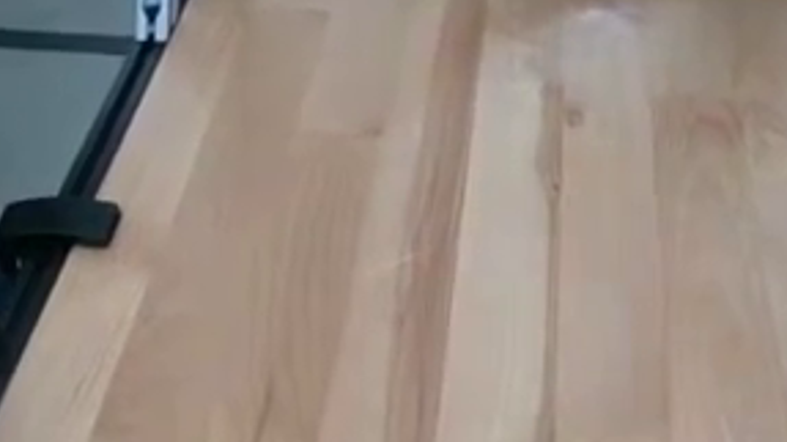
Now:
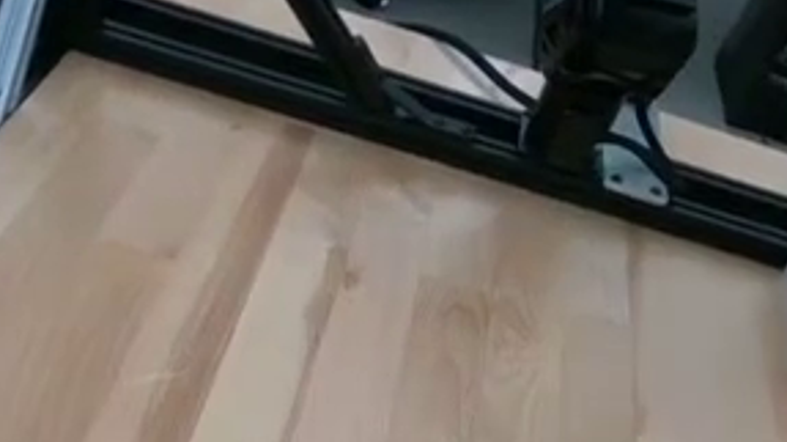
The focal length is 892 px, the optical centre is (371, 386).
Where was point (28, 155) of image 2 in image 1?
[202, 63]
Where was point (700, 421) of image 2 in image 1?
out of view
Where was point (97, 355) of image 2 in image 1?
[329, 252]
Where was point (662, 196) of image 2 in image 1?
out of view
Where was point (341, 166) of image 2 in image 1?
out of view
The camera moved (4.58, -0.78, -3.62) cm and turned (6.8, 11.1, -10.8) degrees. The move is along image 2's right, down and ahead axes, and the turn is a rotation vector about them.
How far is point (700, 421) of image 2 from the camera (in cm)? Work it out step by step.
Match in image 1: out of view, so can't triangulate
Depth ≈ 52.2 cm
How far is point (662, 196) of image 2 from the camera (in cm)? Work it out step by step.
Match in image 1: out of view, so can't triangulate
Depth ≈ 63.7 cm
